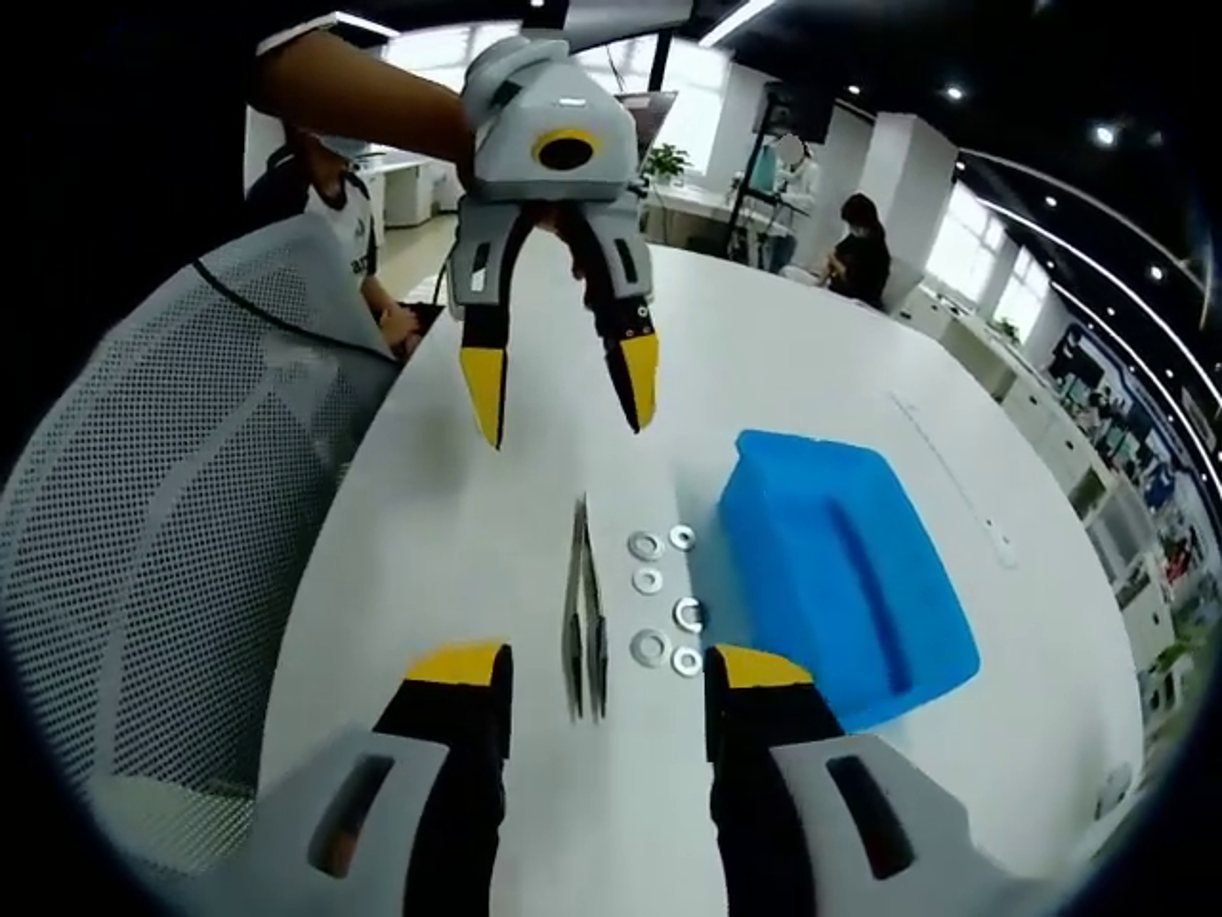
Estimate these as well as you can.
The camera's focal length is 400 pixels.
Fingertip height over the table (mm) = 51
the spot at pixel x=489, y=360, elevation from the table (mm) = 82
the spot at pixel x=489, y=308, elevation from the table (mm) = 101
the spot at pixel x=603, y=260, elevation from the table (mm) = 123
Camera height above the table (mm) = 180
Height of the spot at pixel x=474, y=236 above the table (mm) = 131
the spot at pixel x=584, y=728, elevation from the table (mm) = 0
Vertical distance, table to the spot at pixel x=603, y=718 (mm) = 0
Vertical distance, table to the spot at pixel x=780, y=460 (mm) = 39
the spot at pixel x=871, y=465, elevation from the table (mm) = 46
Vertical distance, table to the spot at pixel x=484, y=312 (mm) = 100
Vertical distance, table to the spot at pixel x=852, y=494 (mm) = 20
